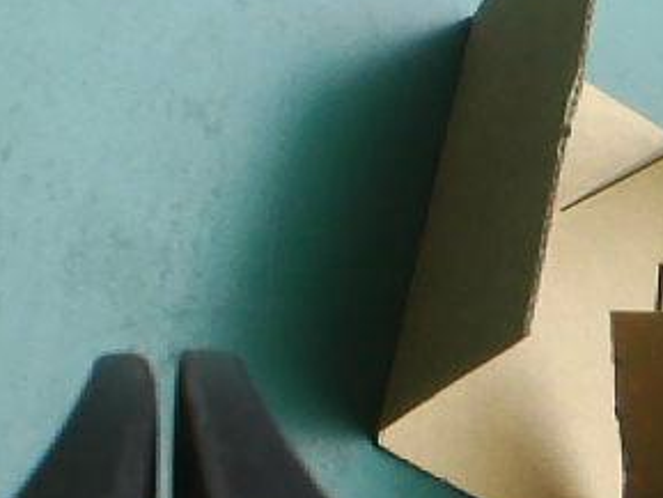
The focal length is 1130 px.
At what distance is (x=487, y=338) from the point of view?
324mm

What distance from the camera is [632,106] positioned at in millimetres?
506

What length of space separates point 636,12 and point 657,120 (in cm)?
5.9

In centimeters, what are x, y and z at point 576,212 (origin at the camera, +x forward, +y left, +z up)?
(45.1, -9.2, 1.5)

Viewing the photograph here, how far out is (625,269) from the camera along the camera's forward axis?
452 mm

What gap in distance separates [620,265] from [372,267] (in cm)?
10.1

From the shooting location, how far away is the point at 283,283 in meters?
0.39

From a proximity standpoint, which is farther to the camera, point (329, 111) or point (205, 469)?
point (329, 111)

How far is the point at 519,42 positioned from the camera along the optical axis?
0.40 meters

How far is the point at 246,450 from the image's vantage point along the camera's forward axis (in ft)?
0.32

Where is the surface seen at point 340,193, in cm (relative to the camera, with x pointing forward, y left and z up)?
(41.3, -0.3, 2.0)

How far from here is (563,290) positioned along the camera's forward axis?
435mm

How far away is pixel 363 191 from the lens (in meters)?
0.42

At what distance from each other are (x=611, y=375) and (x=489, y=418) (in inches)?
2.25

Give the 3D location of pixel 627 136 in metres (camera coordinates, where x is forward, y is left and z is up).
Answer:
(0.485, -0.119, 0.047)

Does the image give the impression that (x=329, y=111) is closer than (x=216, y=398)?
No

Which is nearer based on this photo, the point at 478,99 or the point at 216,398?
the point at 216,398

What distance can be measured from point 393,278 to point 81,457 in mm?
323

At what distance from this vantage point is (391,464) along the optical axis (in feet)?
1.27

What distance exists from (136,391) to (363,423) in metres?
0.29

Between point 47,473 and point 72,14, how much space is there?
1.010 feet
